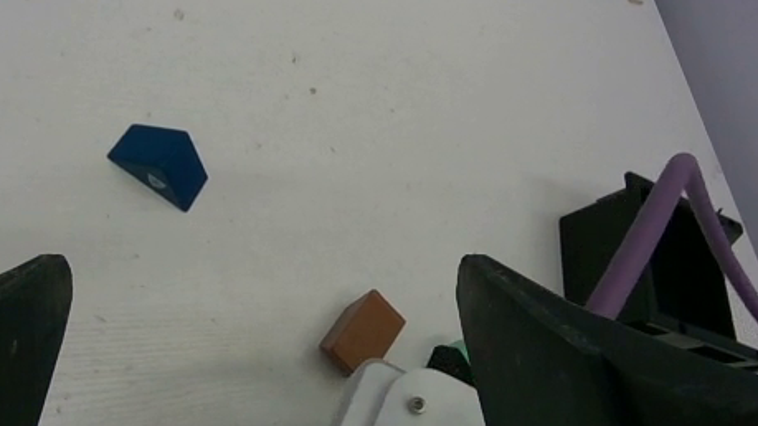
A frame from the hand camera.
What would the blue block at (159, 156) measure tip to tip?
a: 0.054 m
b: 0.116 m
c: 0.079 m
a
Any idea how wide the brown-orange block at (365, 332) is?
a: 0.019 m
b: 0.011 m
c: 0.006 m
d: 0.036 m
d
will need to grip the blue block at (159, 156), how wide is it
a: 0.037 m
b: 0.010 m
c: 0.020 m
a
